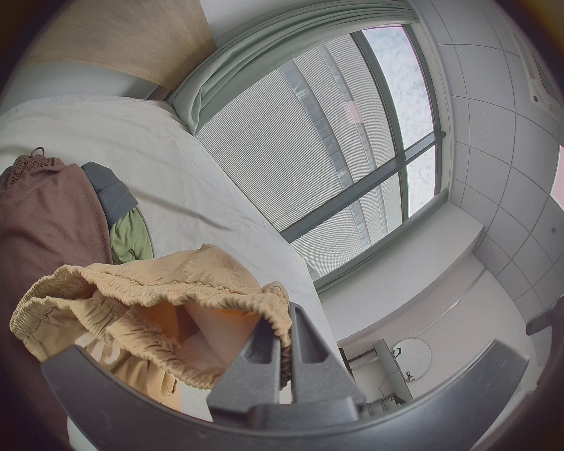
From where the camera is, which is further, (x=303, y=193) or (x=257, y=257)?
(x=303, y=193)

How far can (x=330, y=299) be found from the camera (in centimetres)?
195.1

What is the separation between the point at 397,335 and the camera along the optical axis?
157.9 cm

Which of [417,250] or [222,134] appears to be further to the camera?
[417,250]

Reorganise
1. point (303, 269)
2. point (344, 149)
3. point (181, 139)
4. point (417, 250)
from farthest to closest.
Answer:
point (417, 250) → point (303, 269) → point (344, 149) → point (181, 139)

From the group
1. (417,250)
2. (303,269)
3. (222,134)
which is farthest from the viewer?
(417,250)

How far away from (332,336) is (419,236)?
6.233 feet

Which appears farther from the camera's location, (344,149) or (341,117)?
(344,149)

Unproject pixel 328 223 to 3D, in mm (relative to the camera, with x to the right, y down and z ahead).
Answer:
(509, -26, 1610)

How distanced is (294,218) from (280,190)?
0.359 metres

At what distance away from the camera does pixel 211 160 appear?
93.2 centimetres

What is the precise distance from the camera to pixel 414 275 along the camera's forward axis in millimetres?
1514

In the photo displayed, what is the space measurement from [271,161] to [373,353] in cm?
269.1

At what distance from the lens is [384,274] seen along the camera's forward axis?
174.9cm

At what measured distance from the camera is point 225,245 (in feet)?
1.828

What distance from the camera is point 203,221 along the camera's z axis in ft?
1.671

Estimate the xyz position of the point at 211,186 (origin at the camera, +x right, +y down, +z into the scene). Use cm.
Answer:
(-35.8, -20.2, 72.0)

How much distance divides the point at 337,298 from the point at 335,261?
532 mm

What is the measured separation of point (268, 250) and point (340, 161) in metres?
1.059

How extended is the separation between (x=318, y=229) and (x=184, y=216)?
4.533 feet

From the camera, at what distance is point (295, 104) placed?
37.27 inches

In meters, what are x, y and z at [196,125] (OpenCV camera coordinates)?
(-0.552, -0.650, 0.796)

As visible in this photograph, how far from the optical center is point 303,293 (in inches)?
39.93
